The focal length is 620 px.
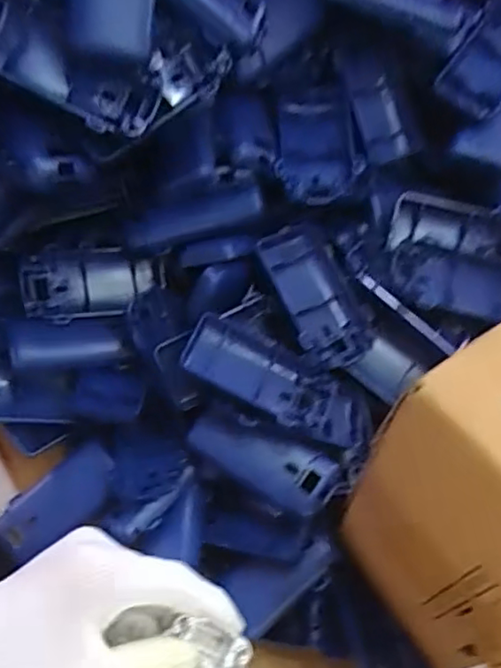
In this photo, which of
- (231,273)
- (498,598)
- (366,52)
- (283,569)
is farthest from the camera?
(366,52)

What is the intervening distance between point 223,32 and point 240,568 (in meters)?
0.312

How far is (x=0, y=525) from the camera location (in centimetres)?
39.5

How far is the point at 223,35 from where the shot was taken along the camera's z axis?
367 millimetres

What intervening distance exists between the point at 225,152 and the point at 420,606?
28.8 centimetres

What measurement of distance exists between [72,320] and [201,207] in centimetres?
11.4

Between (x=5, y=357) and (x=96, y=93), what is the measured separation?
0.583 feet

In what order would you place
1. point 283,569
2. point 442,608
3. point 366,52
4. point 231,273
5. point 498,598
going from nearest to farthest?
point 498,598
point 442,608
point 283,569
point 231,273
point 366,52

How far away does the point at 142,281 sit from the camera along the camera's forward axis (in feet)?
1.460

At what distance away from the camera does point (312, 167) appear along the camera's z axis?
0.421 meters

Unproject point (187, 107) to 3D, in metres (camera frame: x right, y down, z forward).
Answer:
(-0.036, -0.125, 0.360)

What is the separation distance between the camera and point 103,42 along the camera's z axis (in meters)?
0.332

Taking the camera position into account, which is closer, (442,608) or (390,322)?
(442,608)

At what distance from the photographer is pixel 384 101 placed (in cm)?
47.0

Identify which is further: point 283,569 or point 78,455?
point 78,455

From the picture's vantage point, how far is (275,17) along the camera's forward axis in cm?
40.2

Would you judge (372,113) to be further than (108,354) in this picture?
Yes

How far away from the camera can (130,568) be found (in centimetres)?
28.3

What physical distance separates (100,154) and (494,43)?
30.3cm

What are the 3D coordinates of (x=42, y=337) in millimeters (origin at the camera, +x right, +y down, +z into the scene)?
(-138, 3, 403)

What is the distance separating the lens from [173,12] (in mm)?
365

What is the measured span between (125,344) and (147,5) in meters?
0.195

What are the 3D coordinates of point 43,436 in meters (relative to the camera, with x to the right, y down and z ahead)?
(-0.142, 0.071, 0.411)
